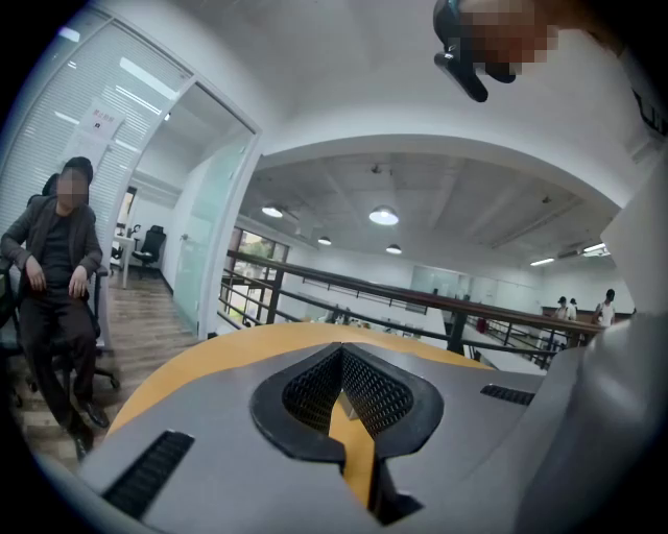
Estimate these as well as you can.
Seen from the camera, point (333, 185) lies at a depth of 146.7 in.
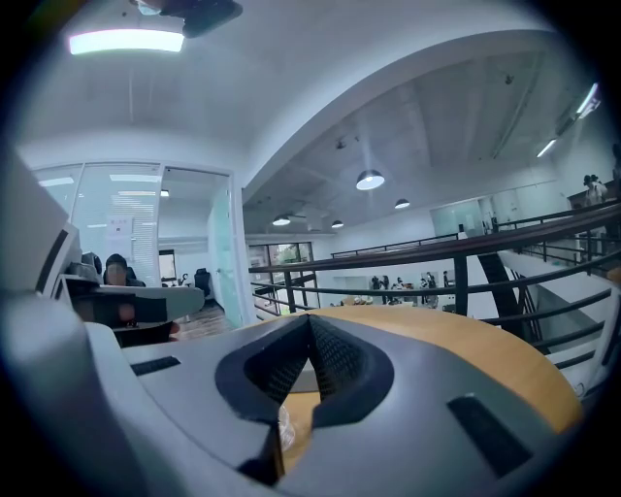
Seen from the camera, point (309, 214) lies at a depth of 194.4 in.
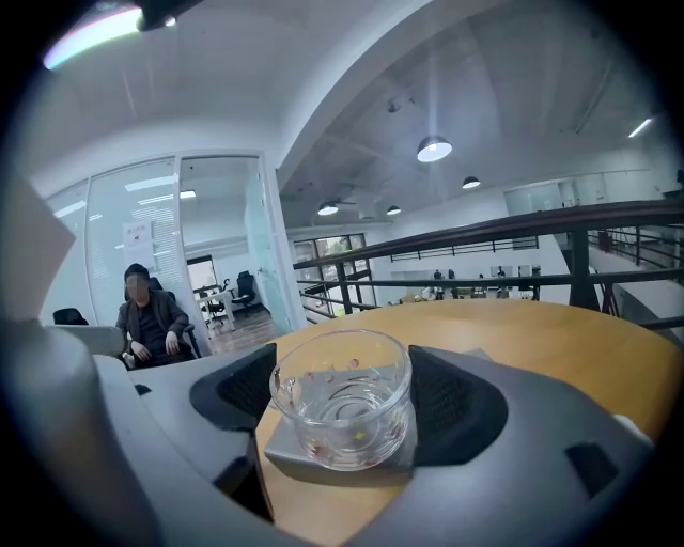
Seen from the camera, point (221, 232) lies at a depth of 142.5 in.
